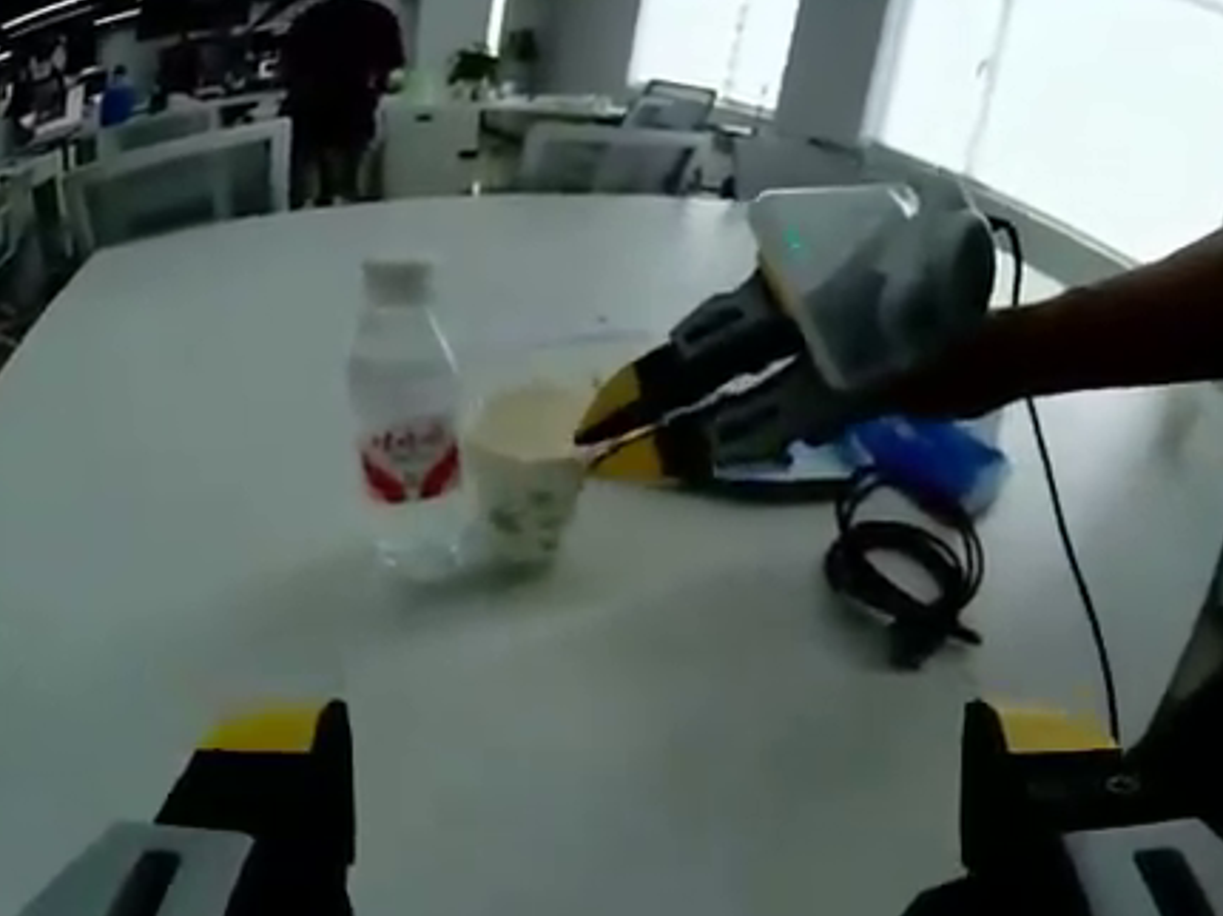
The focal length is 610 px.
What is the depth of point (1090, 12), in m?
1.622
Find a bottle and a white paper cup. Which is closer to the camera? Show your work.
Bottle: pixel (402, 368), depth ≈ 24.7 cm
White paper cup: pixel (521, 456), depth ≈ 30.2 cm
Compare the depths: 24.7 < 30.2
Closer: bottle
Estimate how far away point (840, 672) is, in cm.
30.9
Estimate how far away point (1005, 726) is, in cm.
8.6
